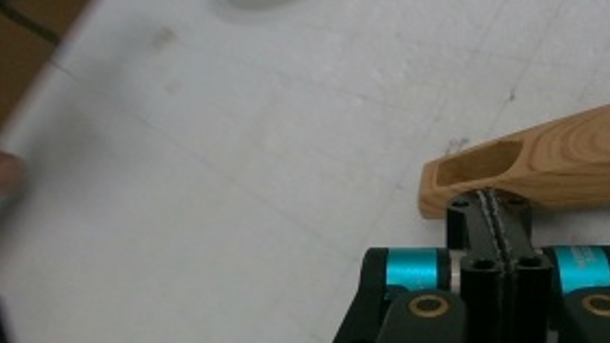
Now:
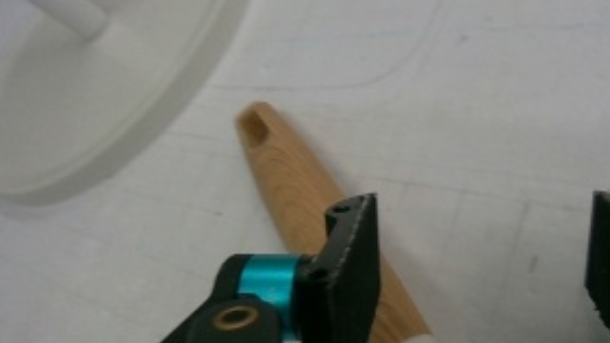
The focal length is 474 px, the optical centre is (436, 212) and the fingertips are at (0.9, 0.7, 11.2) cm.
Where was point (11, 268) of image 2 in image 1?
[239, 66]
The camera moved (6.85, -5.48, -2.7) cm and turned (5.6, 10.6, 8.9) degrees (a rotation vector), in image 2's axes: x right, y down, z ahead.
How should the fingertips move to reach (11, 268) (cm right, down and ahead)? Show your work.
In image 1: (239, 66)
Lens distortion: small
Without the rotation = (239, 66) rotated by (-5.6, -10.6, -8.9) degrees = (113, 144)
Parallax in y = 144 - 268 = -124 px
Pixels from centre = 144 - 212 = -68 px
Depth = (focal length · move down - pixels from centre · move ahead) / parallax = (474 · (-5.48) - (-68) · (-2.7)) / (-124) = (-2597.52 - 183.6) / (-124) = -2781.12 / (-124) = 22.4 cm
Right of the camera ≈ -20.3 cm
Down from the camera ≈ 2.7 cm
From the fingertips = (right, down, depth) - fingertips = (-20.3, 2.7, 22.4) - (0.9, 0.7, 11.2) = (-21.2, 2.0, 11.2) cm
Between the fingers? no
